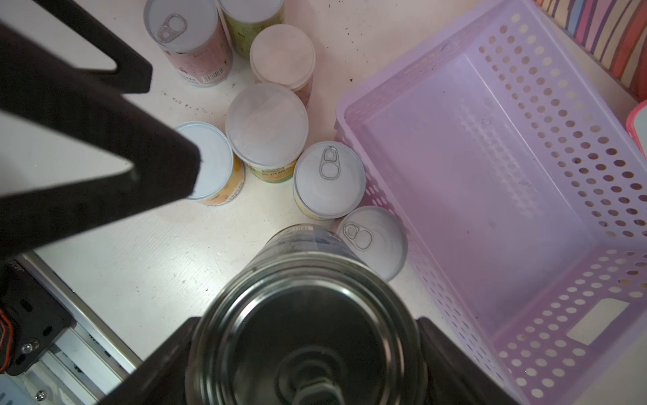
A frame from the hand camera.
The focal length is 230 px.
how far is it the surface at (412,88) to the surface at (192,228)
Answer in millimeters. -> 337
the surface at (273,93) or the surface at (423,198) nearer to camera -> surface at (273,93)
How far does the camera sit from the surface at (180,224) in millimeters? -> 273
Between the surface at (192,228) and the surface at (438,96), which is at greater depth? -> surface at (438,96)
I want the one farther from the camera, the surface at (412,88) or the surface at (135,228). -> surface at (412,88)
